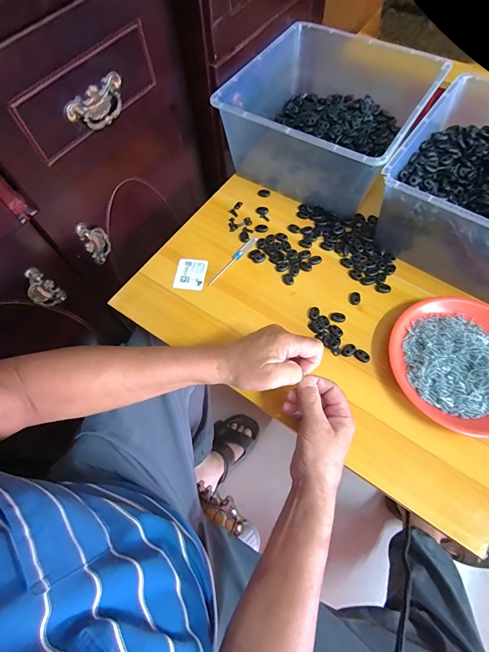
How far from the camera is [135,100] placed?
1.521 feet

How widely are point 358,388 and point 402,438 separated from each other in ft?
0.270

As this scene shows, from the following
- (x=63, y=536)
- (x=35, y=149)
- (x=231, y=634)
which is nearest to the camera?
(x=63, y=536)

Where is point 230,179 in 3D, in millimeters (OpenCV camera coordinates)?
(-27, -291, 652)

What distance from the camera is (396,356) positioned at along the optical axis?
45.8 centimetres

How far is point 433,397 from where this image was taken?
43.3cm

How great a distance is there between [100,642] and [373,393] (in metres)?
0.385

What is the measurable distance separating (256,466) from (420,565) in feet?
1.349

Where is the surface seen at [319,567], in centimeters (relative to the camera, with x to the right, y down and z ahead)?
(7.3, 23.4, 31.9)

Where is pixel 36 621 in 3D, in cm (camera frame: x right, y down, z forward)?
(-12.2, 17.3, 19.3)

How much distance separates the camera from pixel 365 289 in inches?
20.69

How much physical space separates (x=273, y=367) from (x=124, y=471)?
278mm

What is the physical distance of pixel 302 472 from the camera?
1.155ft

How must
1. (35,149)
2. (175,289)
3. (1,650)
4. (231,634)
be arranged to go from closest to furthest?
(1,650) → (231,634) → (35,149) → (175,289)

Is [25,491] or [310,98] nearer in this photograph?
[25,491]

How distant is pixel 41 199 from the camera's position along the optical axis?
43.5cm

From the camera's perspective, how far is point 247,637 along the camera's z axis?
0.988 feet

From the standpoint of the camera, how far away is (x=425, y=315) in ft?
1.589

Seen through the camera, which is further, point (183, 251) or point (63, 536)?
point (183, 251)

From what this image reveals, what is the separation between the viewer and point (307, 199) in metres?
0.607

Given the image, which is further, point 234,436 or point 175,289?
point 234,436

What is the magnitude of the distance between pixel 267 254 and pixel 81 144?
1.005ft

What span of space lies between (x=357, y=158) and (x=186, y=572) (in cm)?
55.4
